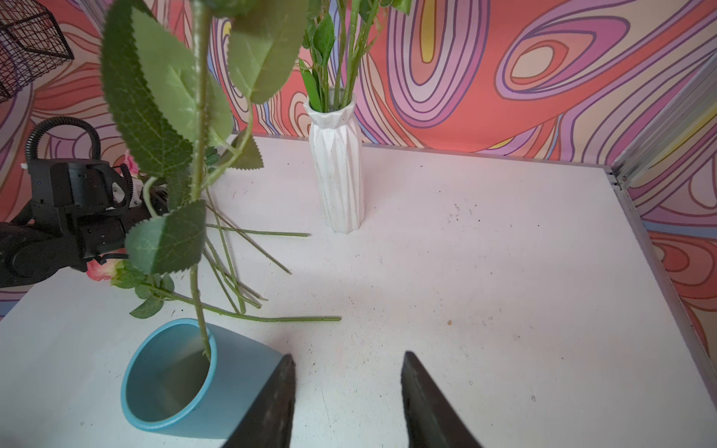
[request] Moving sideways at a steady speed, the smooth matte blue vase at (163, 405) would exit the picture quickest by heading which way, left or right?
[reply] Left.
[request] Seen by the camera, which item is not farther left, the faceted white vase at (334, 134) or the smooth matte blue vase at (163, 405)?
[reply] The faceted white vase.
